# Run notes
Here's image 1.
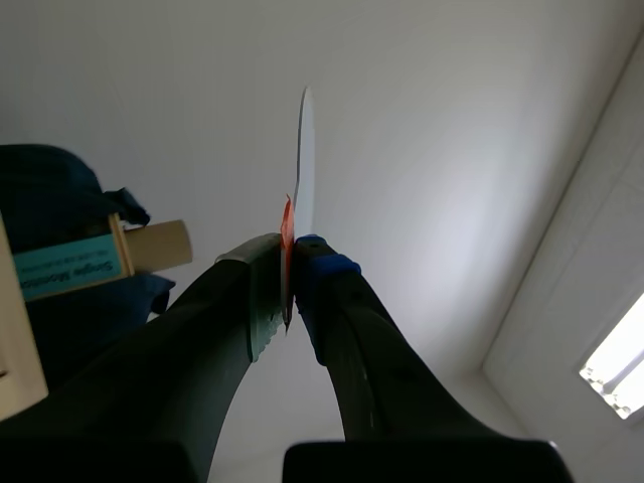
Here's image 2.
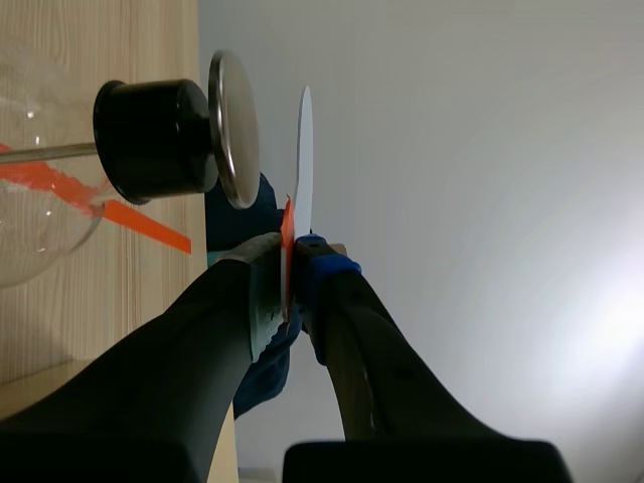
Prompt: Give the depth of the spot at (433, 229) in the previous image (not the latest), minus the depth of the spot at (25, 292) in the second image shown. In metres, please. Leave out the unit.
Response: 1.33

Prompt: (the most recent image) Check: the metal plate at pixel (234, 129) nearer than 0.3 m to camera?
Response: yes

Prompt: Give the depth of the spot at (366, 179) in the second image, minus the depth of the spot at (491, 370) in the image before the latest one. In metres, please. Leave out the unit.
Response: -1.46

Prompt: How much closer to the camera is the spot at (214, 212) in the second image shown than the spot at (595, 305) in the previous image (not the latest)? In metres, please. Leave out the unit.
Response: 1.07

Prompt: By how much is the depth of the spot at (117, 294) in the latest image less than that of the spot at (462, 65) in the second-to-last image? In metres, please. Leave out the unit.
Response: 0.83

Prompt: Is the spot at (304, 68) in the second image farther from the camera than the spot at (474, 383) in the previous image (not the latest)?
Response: no

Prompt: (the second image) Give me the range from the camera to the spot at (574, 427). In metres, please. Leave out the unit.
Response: 1.80

